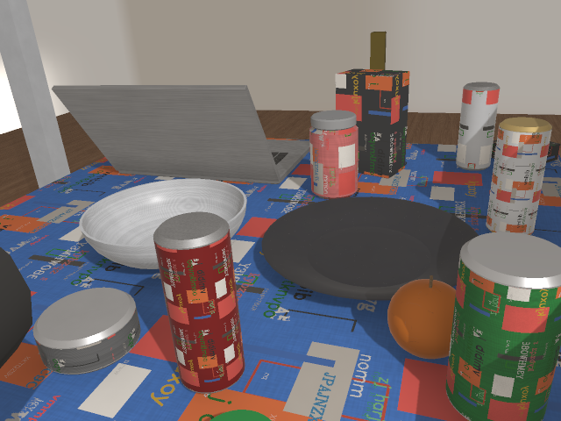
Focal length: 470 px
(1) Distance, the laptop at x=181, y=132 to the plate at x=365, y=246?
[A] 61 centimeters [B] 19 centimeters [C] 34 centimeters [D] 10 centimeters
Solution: [C] 34 centimeters
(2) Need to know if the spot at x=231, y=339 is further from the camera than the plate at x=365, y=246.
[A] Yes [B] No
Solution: [B] No
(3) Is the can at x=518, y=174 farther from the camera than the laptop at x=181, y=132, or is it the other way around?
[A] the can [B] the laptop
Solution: [B] the laptop
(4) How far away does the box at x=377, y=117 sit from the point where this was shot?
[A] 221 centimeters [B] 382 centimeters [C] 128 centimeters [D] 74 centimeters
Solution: [D] 74 centimeters
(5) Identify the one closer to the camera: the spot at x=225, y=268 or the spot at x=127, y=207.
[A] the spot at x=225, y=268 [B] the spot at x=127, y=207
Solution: [A] the spot at x=225, y=268
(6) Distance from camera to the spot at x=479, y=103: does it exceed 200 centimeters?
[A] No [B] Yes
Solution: [A] No
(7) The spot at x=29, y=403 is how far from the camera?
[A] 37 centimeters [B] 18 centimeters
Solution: [A] 37 centimeters
